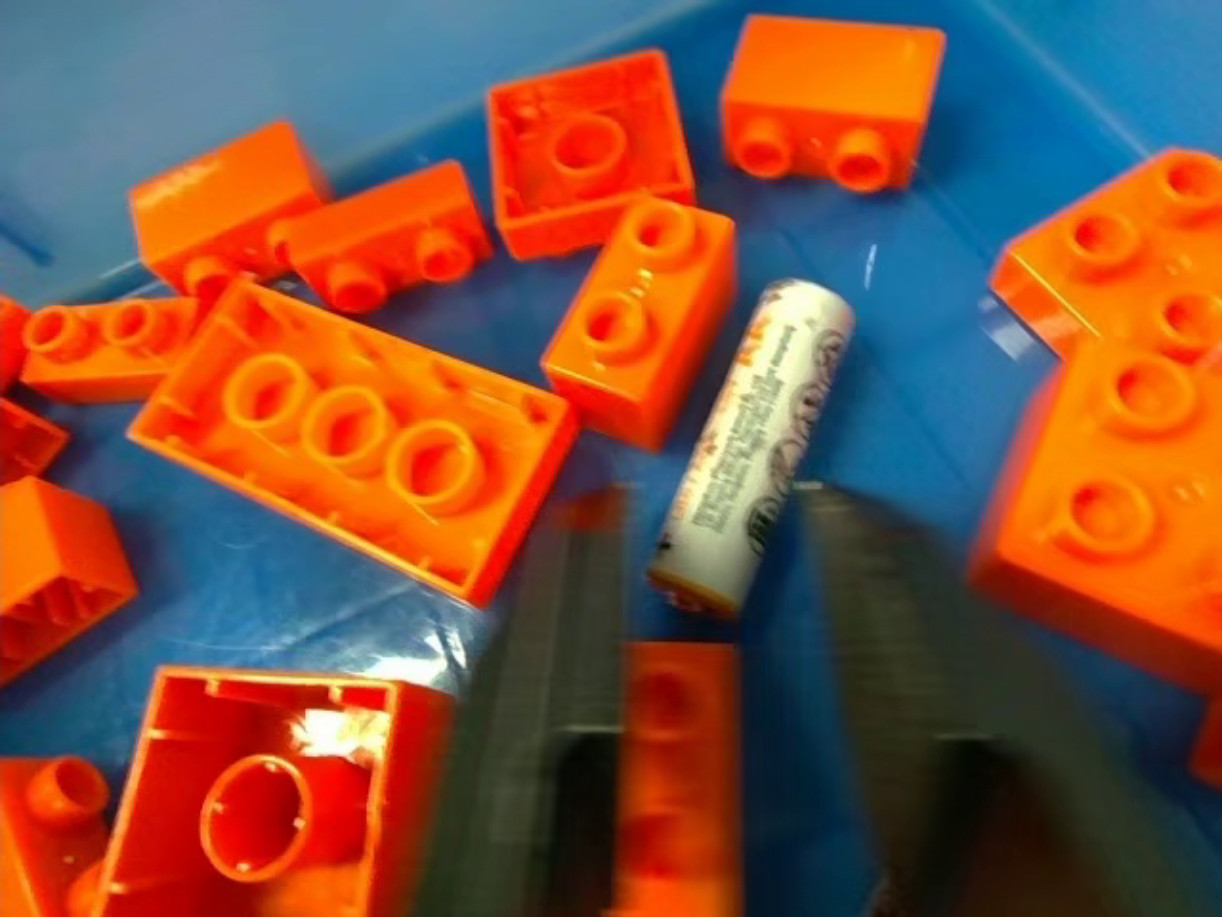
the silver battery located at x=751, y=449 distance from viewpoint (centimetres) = 10.6
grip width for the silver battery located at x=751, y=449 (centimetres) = 1.4
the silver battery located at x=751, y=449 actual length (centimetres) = 5.1
